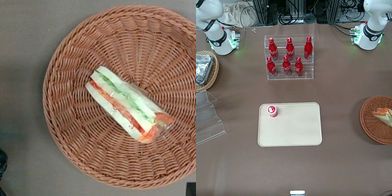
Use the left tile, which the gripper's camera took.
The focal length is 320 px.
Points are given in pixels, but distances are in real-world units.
**Question:** Quick check: how far is the spot at 124,172 from the spot at 41,62?
**Answer:** roughly 23.2 cm

**Question:** How much distance separates the camera from the wrapped wedge sandwich seen at 128,105?
**Answer:** roughly 45.6 cm

**Question:** Of the spot at 18,44 and the spot at 114,92, which has the smaller depth?
**Answer:** the spot at 114,92

